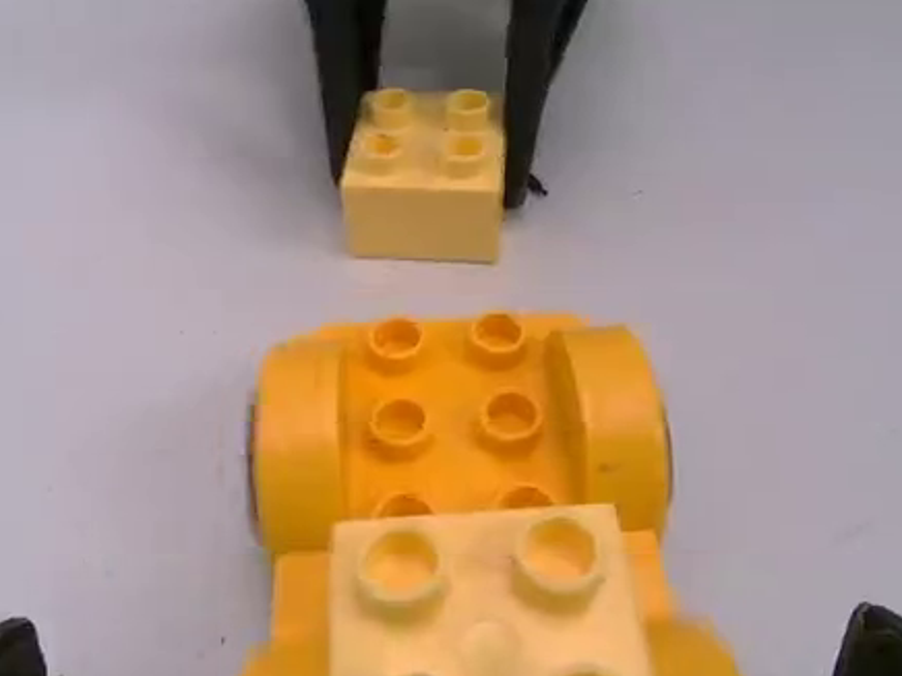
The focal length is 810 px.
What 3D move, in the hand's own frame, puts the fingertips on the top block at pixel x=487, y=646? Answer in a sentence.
In the end effector's own frame, reaching the top block at pixel x=487, y=646 takes a move of 5 mm right, 11 mm up and 9 mm back.
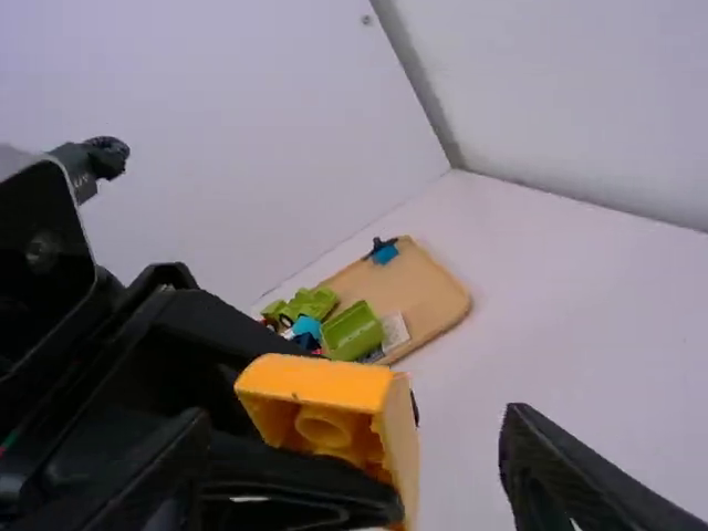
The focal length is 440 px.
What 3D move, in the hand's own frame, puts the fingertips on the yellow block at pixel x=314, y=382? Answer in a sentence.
In the end effector's own frame, reaching the yellow block at pixel x=314, y=382 takes a move of 9 mm left, 13 mm up and 0 mm back.
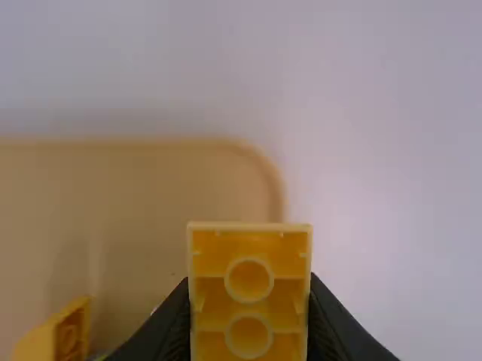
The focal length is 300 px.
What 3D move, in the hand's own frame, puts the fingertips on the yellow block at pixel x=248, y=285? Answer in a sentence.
In the end effector's own frame, reaching the yellow block at pixel x=248, y=285 takes a move of 0 mm left, 11 mm up and 9 mm back.
